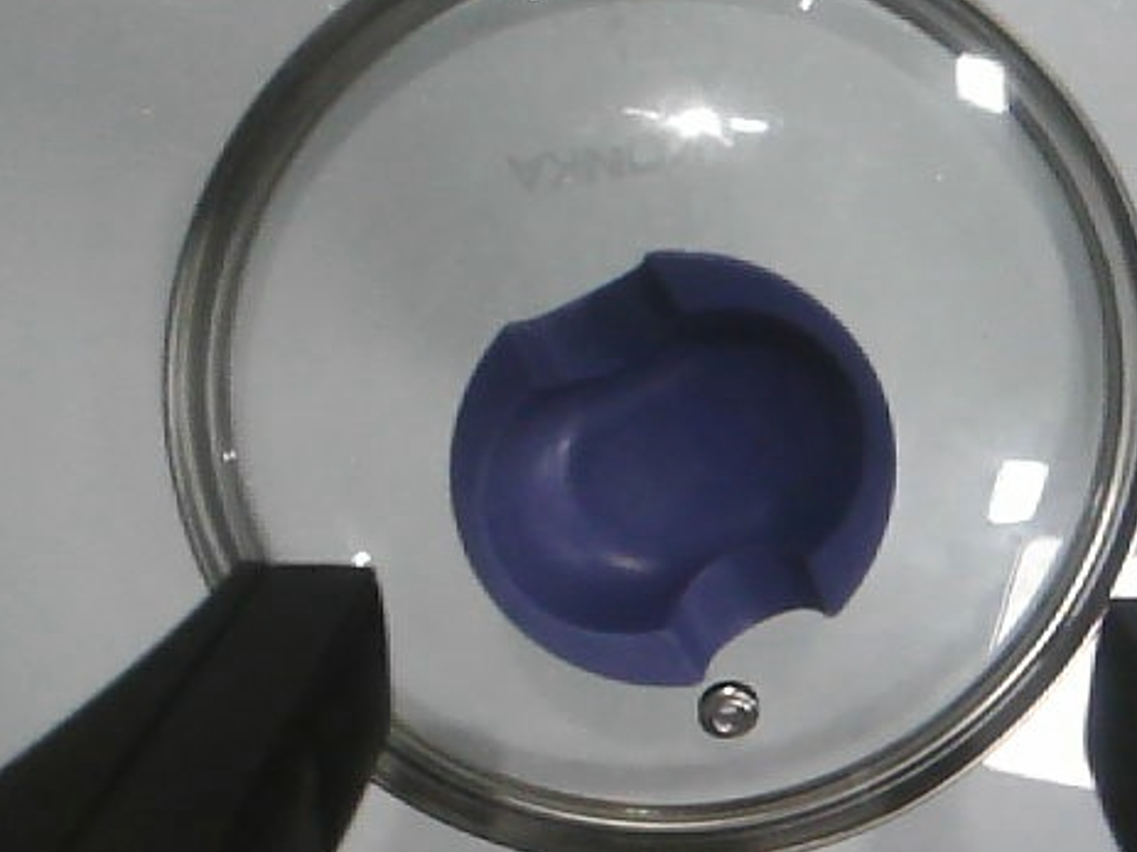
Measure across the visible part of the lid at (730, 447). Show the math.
True size ≈ 17.8 cm
Endpoints: (351, 0), (985, 748)
Apparent size = √((985 − 351)² + (748 − 0)²) = 981 px
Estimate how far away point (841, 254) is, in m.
0.22
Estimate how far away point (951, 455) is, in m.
0.23
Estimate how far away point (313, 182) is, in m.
0.21
